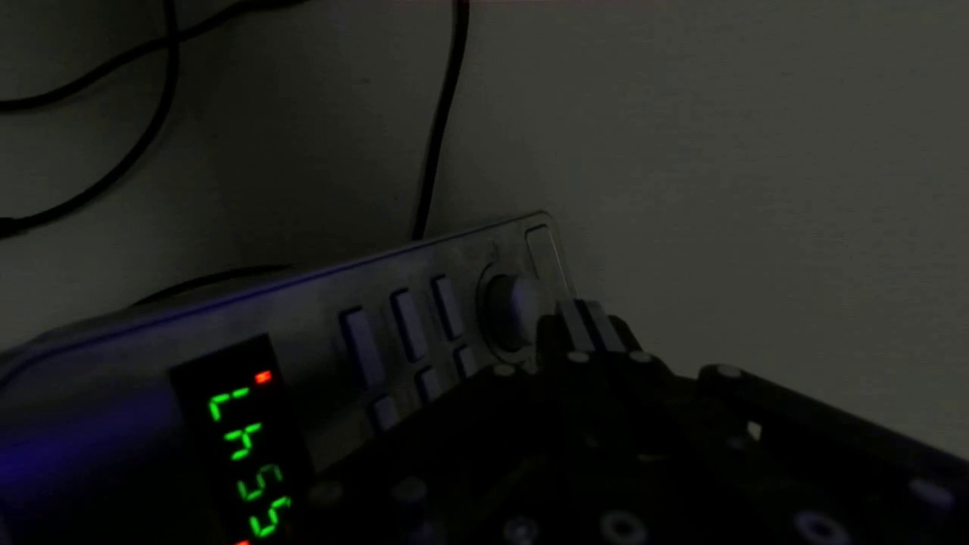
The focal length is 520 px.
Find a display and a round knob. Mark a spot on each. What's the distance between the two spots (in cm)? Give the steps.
Display: at (230, 388), depth ≈ 12.3 cm
Round knob: at (512, 294), depth ≈ 21.6 cm
Difference across the image ≈ 7.6 cm
Depth difference = 21.6 - 12.3 = 9.3 cm
Straight-line distance = √(difference across the image² + depth difference²) = √(7.6² + 9.3²) = 12.0 cm
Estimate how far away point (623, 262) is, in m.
0.28
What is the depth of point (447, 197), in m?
0.34
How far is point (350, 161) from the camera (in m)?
0.38
